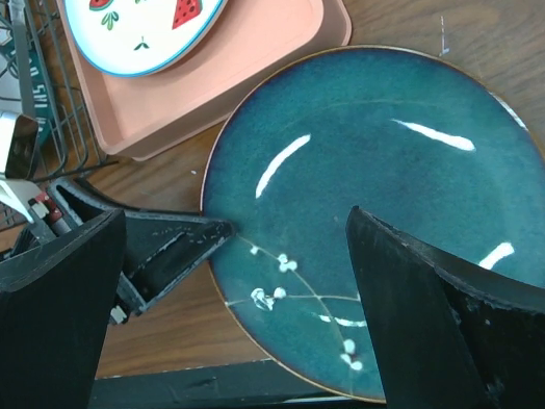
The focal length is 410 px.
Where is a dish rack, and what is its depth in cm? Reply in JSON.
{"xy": [70, 152], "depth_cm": 44.5}
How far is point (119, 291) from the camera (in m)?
0.252
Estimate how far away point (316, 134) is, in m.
0.280
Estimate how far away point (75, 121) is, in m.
0.443
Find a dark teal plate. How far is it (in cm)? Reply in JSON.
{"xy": [389, 131], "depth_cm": 25.6}
